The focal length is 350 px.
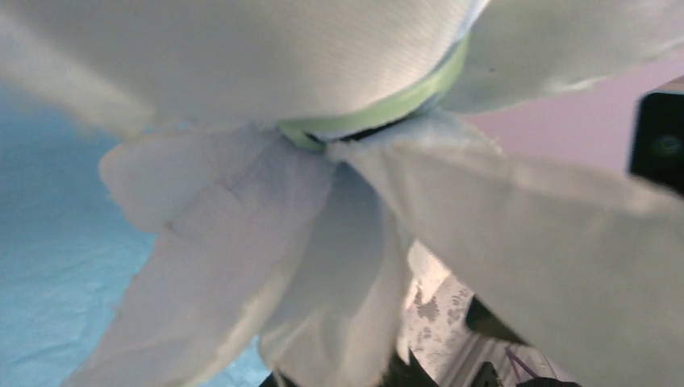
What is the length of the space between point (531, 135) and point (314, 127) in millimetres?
679

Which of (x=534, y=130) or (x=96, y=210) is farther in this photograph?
(x=534, y=130)

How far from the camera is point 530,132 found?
25.42 inches

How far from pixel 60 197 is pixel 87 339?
111mm

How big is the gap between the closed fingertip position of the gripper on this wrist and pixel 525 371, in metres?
0.698

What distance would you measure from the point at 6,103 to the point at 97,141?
0.063 metres

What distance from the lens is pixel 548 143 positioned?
2.072ft

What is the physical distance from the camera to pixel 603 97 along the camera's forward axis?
57.0 cm

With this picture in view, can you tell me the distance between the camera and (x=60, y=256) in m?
0.254

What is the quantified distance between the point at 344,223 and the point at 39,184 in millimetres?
298

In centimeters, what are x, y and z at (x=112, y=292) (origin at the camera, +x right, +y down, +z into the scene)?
(-17.8, 7.7, 26.7)

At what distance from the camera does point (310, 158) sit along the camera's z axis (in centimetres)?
8.3

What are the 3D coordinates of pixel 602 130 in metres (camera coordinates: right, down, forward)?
(0.434, -0.105, 0.580)

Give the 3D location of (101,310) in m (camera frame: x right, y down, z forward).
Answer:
(-0.180, 0.088, 0.257)

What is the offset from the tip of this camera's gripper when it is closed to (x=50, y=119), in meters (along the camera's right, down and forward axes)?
(-0.246, -0.095, 0.192)

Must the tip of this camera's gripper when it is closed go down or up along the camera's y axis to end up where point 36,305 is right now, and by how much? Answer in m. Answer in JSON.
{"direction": "down", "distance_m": 0.043}

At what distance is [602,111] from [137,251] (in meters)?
0.692

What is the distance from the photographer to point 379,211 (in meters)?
0.077

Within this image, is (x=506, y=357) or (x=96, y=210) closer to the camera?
(x=96, y=210)

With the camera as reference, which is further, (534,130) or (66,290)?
(534,130)

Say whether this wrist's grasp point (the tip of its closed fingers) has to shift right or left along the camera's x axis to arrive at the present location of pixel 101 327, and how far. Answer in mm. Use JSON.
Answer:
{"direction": "left", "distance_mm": 179}

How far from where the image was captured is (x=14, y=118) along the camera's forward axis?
0.888ft

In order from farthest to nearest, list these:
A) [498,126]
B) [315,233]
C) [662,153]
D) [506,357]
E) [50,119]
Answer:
[498,126] > [506,357] > [50,119] > [662,153] > [315,233]

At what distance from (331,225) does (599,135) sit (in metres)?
0.675

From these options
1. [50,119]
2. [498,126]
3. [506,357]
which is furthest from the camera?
[498,126]

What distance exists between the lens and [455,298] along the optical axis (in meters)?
0.589

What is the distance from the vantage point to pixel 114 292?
0.876ft
